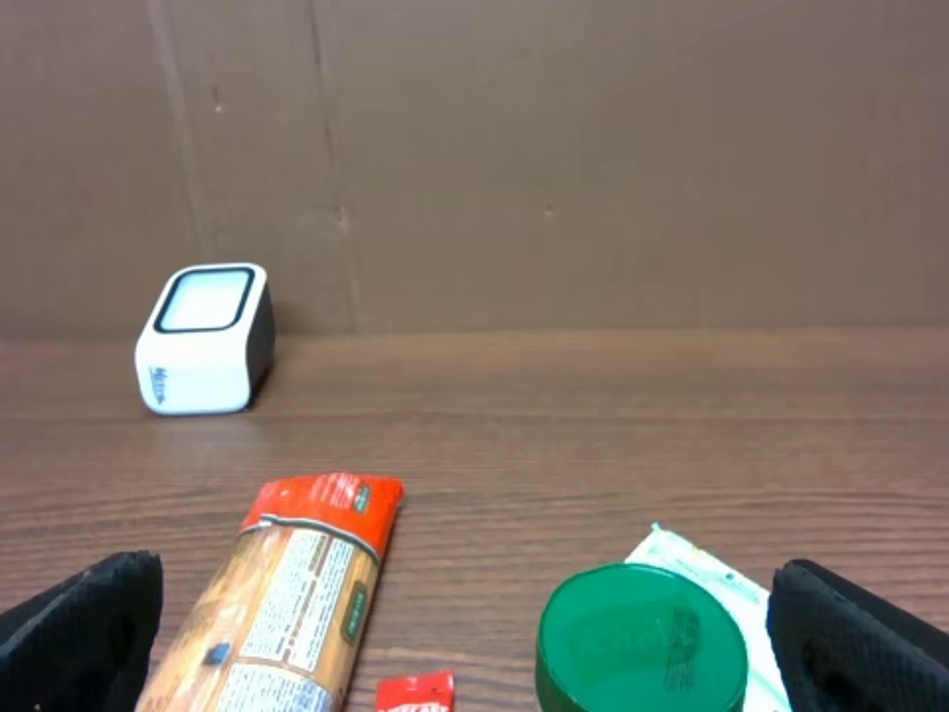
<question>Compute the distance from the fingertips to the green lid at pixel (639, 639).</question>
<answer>About 12.8 cm</answer>
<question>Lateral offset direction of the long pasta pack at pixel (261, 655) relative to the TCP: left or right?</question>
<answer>Left</answer>
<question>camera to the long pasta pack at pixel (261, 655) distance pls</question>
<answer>About 26.1 cm</answer>
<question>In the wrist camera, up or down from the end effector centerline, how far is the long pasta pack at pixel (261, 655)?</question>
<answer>15.0 cm down</answer>
